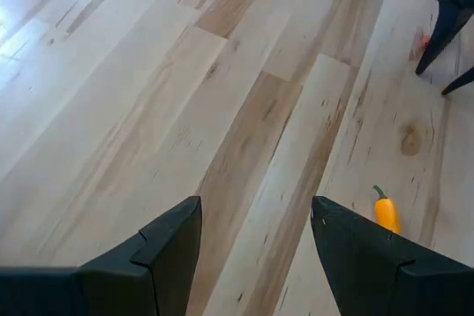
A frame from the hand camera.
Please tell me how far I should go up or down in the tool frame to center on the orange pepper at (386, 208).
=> Down: 6cm
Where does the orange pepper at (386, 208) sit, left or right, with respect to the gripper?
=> Right
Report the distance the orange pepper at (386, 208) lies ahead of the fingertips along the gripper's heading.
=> 10cm
